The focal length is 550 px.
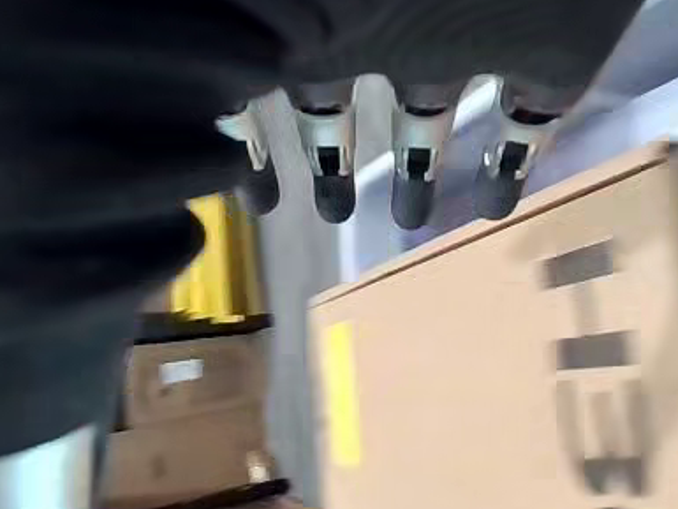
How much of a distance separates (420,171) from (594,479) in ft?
0.511

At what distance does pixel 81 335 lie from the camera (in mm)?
76

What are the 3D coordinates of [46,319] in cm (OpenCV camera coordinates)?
(-3.6, 0.8, 6.9)

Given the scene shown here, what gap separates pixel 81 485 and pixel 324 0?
0.102 m

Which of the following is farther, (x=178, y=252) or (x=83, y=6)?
(x=178, y=252)

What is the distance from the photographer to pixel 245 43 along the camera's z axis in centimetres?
6.6

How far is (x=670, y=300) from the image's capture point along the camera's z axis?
7.96 inches

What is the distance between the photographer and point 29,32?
0.051m

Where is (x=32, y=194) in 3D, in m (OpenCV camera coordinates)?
(-0.033, -0.006, 0.060)

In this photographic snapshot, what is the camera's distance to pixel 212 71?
6.5cm

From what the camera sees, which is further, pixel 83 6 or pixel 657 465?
pixel 657 465

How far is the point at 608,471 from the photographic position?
0.223 metres

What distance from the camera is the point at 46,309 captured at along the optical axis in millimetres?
67

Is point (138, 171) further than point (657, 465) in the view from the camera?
No

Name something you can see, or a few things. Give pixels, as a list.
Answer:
- carton (589, 413)

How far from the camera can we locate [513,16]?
7.2 cm

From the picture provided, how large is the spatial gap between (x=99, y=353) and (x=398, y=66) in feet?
0.210
